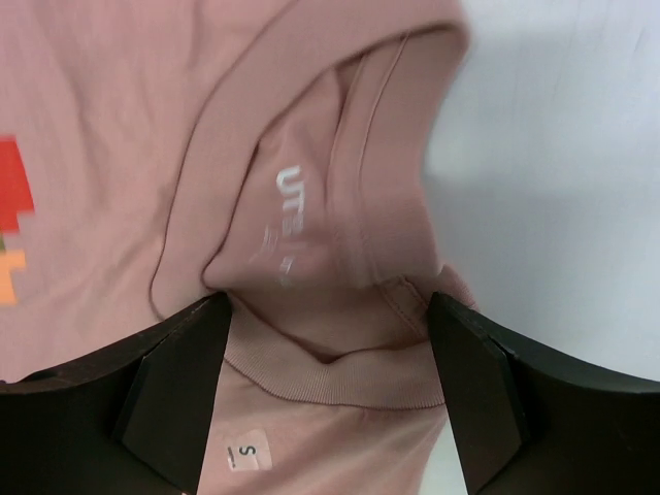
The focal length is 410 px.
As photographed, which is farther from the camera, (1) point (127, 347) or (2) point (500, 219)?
(2) point (500, 219)

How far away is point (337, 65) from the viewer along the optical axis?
0.420ft

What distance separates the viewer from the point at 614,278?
0.144 meters

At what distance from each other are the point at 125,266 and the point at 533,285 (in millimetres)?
151

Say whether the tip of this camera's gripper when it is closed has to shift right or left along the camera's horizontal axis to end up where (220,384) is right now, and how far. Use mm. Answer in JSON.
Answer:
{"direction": "left", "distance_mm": 41}

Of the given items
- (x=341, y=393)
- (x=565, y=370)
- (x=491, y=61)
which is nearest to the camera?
(x=565, y=370)

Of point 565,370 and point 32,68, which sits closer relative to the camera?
point 565,370

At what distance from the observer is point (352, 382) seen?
14.8cm

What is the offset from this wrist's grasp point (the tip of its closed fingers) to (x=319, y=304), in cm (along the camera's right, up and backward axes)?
(-0.3, 0.0, 0.3)

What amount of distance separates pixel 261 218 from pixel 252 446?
0.309ft

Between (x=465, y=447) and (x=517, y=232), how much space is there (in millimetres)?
74

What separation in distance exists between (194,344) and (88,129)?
3.40 inches

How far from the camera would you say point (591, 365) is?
0.080 metres

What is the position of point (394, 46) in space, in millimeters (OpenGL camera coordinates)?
(21, 62, -125)

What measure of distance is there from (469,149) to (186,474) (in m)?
0.129

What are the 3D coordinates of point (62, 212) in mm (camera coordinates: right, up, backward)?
(-97, 12, -147)

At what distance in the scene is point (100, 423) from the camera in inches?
2.65

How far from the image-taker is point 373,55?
0.126 meters

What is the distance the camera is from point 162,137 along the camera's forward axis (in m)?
0.137

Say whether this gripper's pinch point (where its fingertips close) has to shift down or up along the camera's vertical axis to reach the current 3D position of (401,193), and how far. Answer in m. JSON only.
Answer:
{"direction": "up", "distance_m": 0.038}

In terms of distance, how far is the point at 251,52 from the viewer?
0.128 meters

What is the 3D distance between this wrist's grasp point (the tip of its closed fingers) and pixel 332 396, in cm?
3.5

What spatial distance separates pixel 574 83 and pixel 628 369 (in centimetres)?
10.9

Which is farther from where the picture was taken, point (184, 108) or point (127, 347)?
point (184, 108)

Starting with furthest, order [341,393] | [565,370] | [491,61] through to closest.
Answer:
[341,393] → [491,61] → [565,370]

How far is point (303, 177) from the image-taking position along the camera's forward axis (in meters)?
0.133

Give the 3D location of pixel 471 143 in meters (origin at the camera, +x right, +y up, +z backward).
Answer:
(0.049, 0.034, -0.135)
